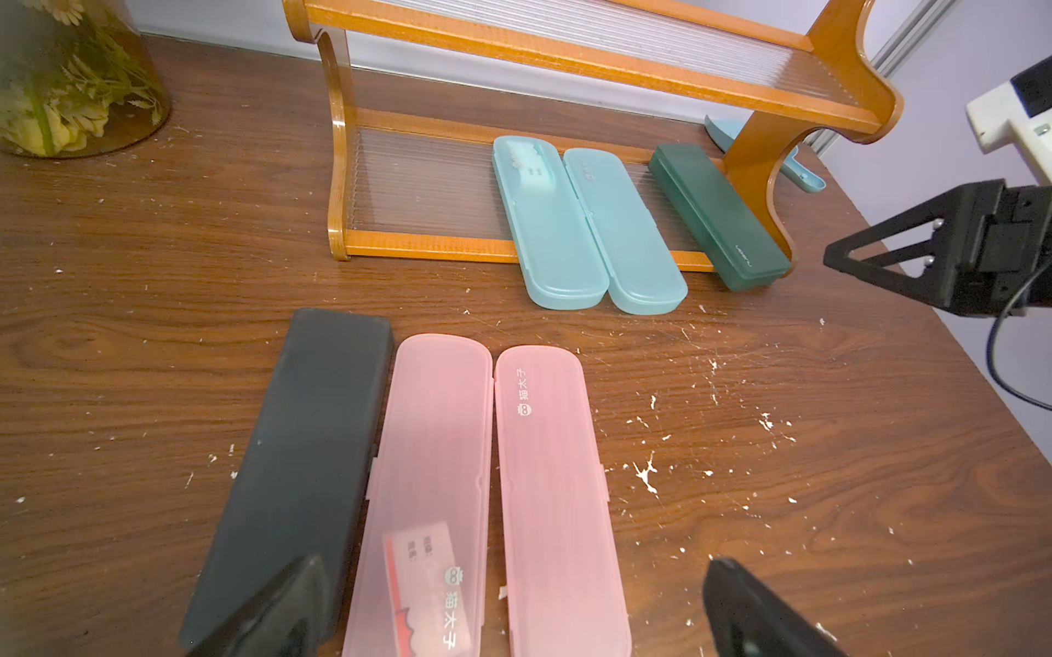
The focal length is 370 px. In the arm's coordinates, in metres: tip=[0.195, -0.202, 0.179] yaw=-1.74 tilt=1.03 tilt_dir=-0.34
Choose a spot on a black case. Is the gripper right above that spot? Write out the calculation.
Black case: at (318, 455)
Going straight down, the gripper lands at: (461, 578)
Offset right in the image ≈ -0.091 m
Offset up in the image ≈ 0.060 m
Image right, in the arm's axes = (cos(yaw), sin(yaw)) = (cos(-1.74), sin(-1.74)) = (-0.168, -0.986)
Image up, in the arm's axes = (-sin(yaw), cos(yaw)) = (0.986, -0.168)
Move = offset right × image right + offset up × image up = -0.091 × (-0.168, -0.986) + 0.060 × (0.986, -0.168) = (0.074, 0.080) m
Target = tip + move = (0.195, -0.202) + (0.074, 0.080) = (0.269, -0.122) m
Length of the move = √(0.074² + 0.080²) = 0.109 m
Lined up (within 0.02 m)? 0.109 ≥ 0.02, so no
